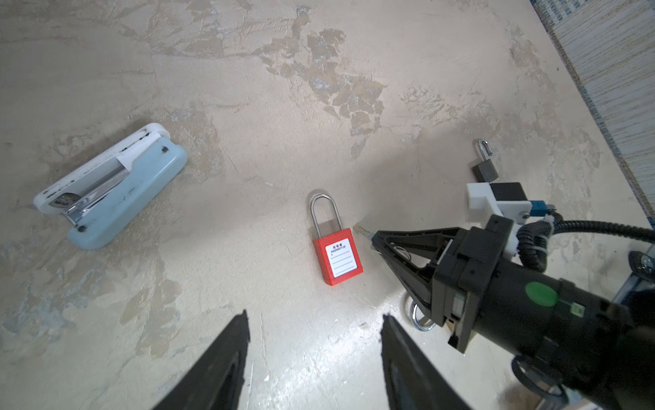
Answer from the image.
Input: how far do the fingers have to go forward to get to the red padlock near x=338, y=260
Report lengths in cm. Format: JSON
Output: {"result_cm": 11.9}
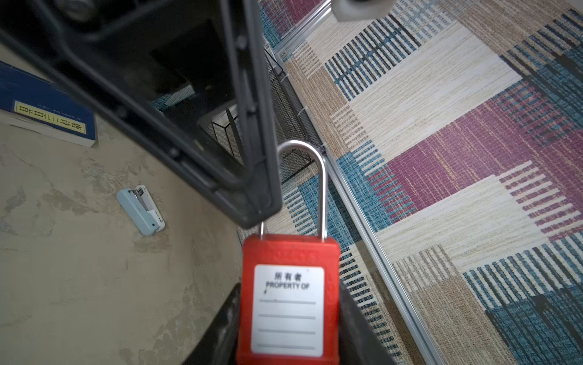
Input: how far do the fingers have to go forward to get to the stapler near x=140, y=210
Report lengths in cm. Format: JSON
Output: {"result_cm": 29.3}
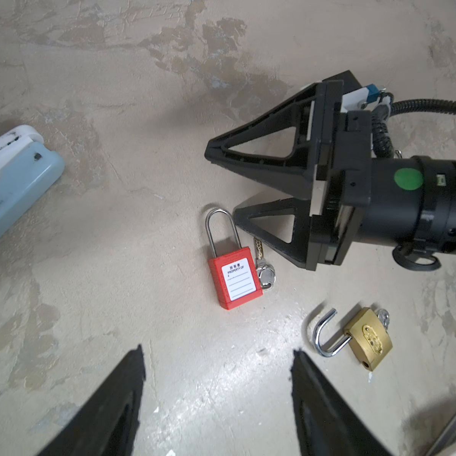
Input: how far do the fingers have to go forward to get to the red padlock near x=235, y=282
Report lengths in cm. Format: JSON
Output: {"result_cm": 12.4}
